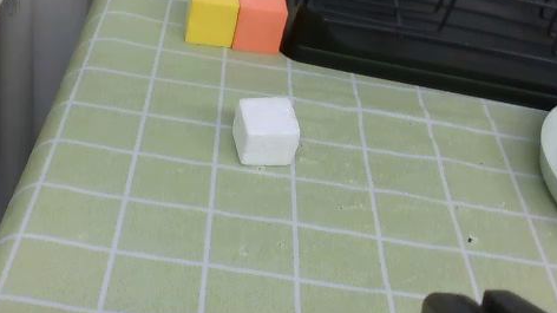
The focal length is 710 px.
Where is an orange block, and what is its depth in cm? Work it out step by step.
Position in the image: (263, 12)
Edge pixels: (239, 17), (284, 22)
Span in the image = sqrt((284 - 239)^2 + (22 - 17)^2) = 45 px
Real span: about 3.5 cm
Distance from the camera = focal length * real span / span in the image = 710 * 3.5 / 45 = 55.2 cm
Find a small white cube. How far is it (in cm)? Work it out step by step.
Position in the image: (266, 125)
Edge pixels: (233, 131), (299, 131)
Span in the image = 299 - 233 = 66 px
Real span: about 4.3 cm
Distance from the camera = focal length * real span / span in the image = 710 * 4.3 / 66 = 46.3 cm
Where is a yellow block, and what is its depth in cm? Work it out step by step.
Position in the image: (214, 4)
Edge pixels: (187, 10), (237, 16)
Span in the image = sqrt((237 - 187)^2 + (16 - 10)^2) = 50 px
Real span: about 3.7 cm
Distance from the camera = focal length * real span / span in the image = 710 * 3.7 / 50 = 52.5 cm
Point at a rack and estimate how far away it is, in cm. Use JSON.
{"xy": [373, 12], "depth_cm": 58.5}
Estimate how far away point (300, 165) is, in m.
0.460
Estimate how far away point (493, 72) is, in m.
0.545
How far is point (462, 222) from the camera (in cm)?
44.3
